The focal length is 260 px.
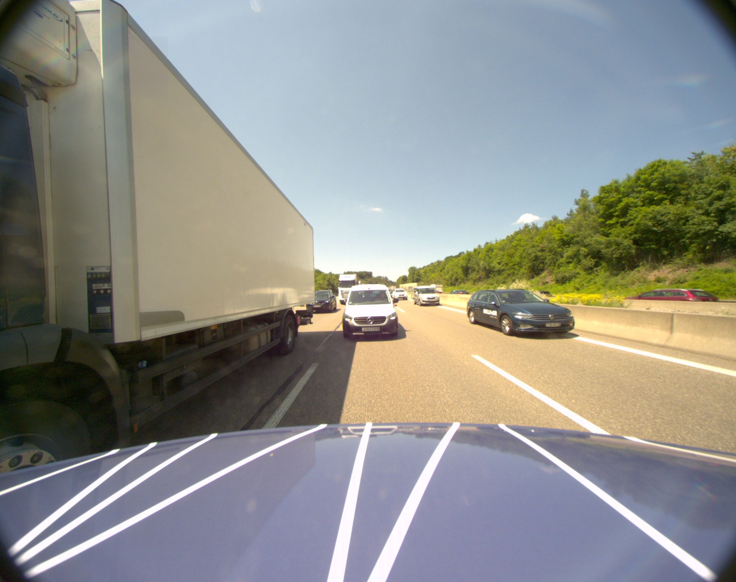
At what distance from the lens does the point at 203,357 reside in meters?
3.30

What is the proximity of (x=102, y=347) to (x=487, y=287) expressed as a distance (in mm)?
79115

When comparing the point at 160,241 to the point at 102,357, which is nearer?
the point at 102,357

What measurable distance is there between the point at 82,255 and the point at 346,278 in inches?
1383

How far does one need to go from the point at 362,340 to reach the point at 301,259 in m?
3.28

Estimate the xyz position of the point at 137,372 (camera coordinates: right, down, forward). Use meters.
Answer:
(-2.38, 0.80, 2.66)

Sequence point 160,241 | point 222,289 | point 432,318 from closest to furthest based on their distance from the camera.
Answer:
1. point 160,241
2. point 222,289
3. point 432,318

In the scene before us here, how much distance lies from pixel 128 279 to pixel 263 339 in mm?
3011

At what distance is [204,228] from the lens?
10.5ft

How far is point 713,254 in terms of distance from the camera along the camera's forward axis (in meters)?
27.9

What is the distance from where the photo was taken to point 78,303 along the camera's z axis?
2044 mm

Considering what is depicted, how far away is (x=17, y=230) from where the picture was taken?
1597mm

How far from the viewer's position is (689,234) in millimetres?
29398

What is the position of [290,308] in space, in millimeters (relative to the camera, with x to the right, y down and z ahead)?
(-1994, 363, 6546)

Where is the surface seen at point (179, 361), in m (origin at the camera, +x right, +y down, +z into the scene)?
(-2.16, 0.76, 2.94)

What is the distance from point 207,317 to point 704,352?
29.8 feet

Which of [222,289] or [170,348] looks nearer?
[170,348]

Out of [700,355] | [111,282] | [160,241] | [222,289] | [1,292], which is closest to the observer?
[1,292]

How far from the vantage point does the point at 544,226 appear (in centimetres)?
5913

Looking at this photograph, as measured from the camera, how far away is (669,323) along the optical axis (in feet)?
19.4

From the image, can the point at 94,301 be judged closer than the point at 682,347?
Yes

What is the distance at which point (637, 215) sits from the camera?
34.7 m

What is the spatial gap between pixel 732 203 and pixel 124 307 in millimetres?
46588
